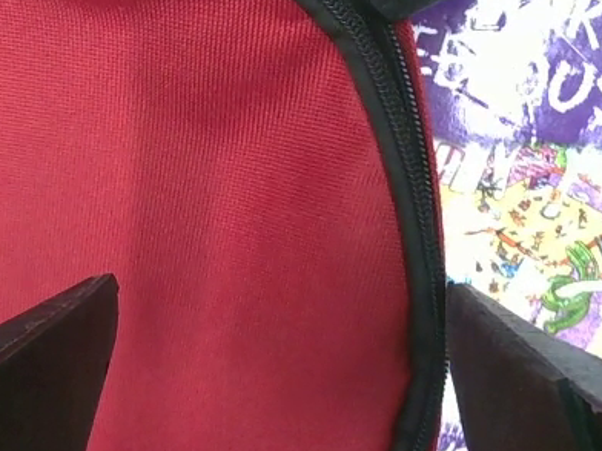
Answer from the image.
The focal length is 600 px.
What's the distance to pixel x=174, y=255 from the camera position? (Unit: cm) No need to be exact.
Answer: I'd say 17 cm.
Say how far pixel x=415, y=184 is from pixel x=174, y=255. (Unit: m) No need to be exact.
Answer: About 0.07 m, straight-line.
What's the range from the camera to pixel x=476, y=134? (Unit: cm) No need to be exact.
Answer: I'd estimate 19 cm.
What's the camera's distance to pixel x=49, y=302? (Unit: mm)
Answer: 123 mm from the camera.
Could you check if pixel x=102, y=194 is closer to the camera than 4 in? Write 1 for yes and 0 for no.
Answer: 0
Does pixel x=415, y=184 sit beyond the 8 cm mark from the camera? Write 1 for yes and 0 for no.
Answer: 1
